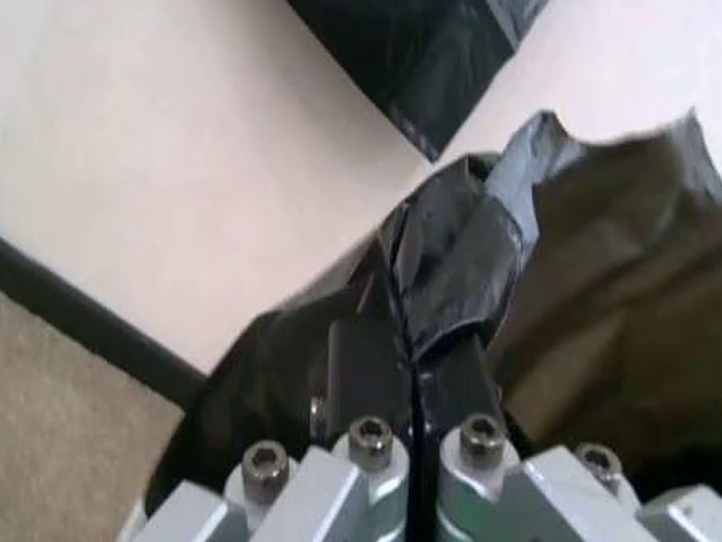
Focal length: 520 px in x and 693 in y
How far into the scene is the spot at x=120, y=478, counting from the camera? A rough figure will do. roughly 53 cm
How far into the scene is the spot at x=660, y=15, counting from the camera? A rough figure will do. roughly 50 cm
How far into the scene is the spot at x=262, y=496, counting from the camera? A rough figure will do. roughly 9 cm
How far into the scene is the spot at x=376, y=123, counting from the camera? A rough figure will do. roughly 51 cm
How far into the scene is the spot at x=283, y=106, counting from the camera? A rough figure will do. roughly 50 cm
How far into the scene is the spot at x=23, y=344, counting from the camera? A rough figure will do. roughly 53 cm
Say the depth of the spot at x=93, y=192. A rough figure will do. roughly 51 cm
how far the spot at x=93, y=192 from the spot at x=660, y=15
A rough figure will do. roughly 56 cm
